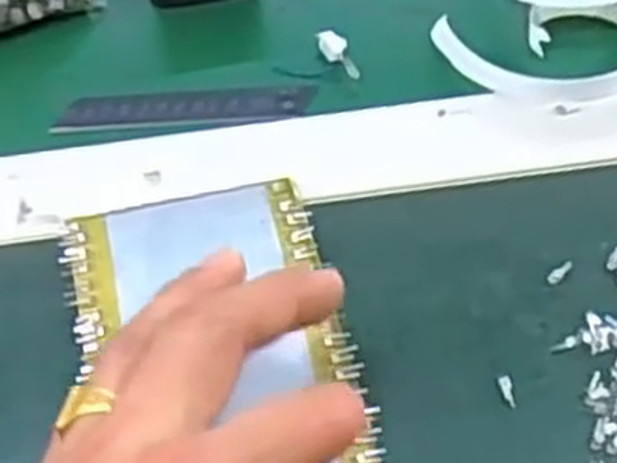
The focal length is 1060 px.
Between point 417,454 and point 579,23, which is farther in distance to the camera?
point 579,23

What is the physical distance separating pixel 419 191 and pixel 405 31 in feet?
0.278

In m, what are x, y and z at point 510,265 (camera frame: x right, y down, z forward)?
(0.068, 0.011, 0.365)

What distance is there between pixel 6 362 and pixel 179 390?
4.40 inches

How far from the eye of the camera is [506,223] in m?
0.374

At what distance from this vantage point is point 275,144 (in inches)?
15.58

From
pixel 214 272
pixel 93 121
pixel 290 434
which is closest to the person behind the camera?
pixel 290 434

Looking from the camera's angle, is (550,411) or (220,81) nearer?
(550,411)

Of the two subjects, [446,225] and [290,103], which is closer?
[446,225]

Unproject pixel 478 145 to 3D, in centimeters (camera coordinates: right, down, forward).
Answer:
(6.2, -3.1, 39.1)

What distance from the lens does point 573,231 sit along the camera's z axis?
0.373 meters

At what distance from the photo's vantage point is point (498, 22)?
428 millimetres

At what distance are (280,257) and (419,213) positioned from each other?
53 millimetres

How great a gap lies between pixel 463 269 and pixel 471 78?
91 millimetres

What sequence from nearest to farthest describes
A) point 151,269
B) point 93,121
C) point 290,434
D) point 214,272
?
1. point 290,434
2. point 214,272
3. point 151,269
4. point 93,121

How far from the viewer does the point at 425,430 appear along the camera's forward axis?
327 mm

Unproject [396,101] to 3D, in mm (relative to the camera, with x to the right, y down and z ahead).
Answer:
(34, -50, 413)

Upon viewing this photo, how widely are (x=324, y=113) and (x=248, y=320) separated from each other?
154 millimetres

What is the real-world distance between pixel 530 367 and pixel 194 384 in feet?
0.435

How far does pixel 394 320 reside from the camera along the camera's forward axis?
347 mm

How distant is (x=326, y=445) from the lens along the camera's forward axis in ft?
0.780

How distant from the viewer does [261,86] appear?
42.0cm

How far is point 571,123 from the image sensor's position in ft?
1.311
